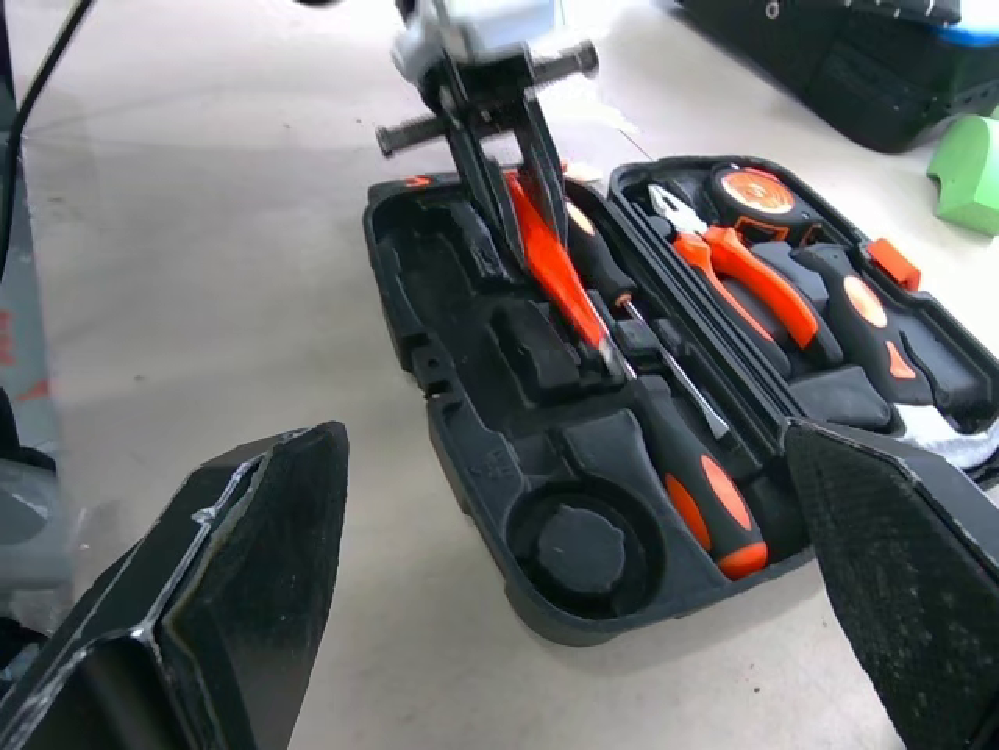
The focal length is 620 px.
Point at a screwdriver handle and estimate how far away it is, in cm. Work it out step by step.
Position in the image: (703, 491)
Edges: (631, 381), (753, 571)
Size in the image = sqrt((753 - 631)^2 + (571 - 381)^2) = 226 px
Real size ≈ 8.9 cm
Distance from the camera = focal length * real size / size in the image = 620 * 8.9 / 226 = 24.4 cm
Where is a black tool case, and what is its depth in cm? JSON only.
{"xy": [882, 77], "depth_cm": 46.2}
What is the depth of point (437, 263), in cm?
31.9
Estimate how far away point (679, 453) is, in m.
0.25
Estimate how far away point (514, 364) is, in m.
0.28
